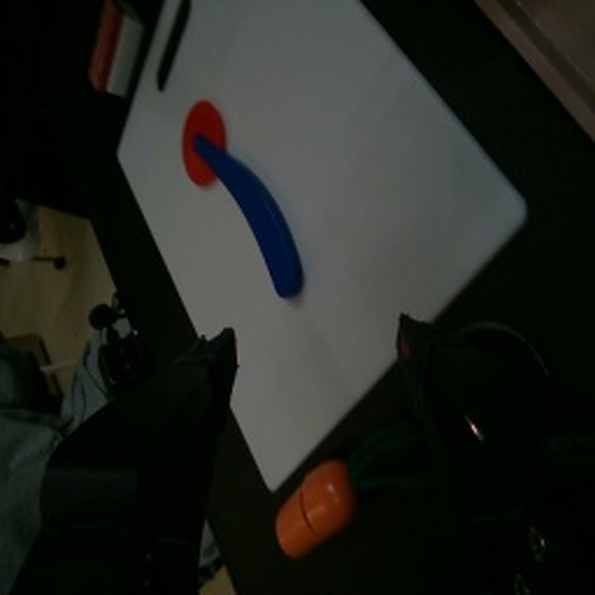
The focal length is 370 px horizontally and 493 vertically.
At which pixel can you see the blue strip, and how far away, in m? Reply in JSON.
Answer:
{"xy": [256, 217], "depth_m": 0.299}

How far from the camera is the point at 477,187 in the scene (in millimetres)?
212

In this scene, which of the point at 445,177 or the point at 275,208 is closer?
the point at 445,177

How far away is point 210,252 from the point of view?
1.171ft

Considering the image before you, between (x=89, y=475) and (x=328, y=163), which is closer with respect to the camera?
(x=89, y=475)

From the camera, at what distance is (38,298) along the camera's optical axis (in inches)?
96.55

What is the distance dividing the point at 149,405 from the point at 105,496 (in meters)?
0.02

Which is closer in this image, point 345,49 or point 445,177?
point 445,177

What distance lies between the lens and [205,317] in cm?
36.4

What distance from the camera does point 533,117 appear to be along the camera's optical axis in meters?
0.19

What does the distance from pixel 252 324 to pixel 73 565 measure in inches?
10.19

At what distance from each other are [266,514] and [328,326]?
0.480ft

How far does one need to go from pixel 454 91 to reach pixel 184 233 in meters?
0.27

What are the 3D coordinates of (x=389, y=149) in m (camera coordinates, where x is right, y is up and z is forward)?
(0.060, 0.073, 0.244)

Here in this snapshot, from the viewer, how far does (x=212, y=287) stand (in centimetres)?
35.7

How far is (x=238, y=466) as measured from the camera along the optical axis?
0.34 meters

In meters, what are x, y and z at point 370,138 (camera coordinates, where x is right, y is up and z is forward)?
(0.049, 0.082, 0.252)

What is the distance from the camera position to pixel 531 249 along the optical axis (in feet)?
0.65
